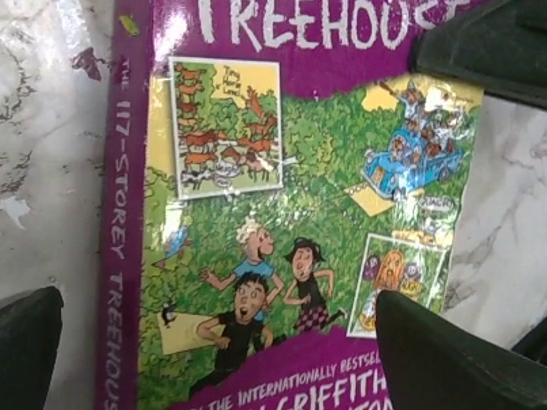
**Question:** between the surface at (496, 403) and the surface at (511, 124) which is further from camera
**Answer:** the surface at (511, 124)

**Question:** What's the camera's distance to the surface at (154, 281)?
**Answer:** 5.7 inches

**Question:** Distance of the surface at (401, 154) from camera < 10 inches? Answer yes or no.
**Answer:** yes

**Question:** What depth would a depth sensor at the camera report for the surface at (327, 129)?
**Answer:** 7.0 inches

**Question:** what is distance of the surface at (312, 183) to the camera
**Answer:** 7.0 inches

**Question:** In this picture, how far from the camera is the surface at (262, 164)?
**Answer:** 6.5 inches

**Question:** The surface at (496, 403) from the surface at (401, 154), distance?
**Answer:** 4.9 inches

